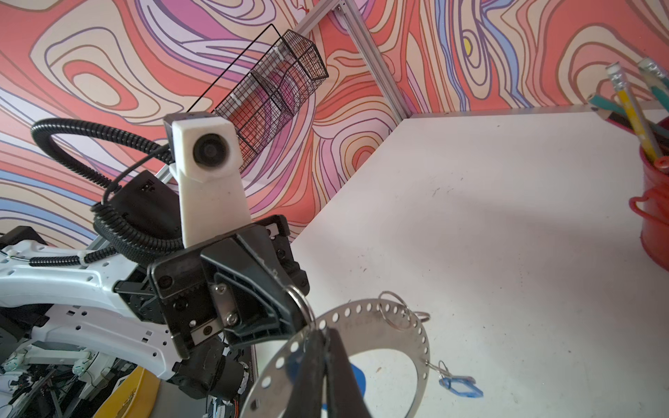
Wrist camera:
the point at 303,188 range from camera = 74.5 cm.
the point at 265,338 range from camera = 12.9 cm.
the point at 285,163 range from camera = 70.2 cm.
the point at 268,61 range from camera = 58.0 cm.
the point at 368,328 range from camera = 11.8 cm.
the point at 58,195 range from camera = 50.5 cm.
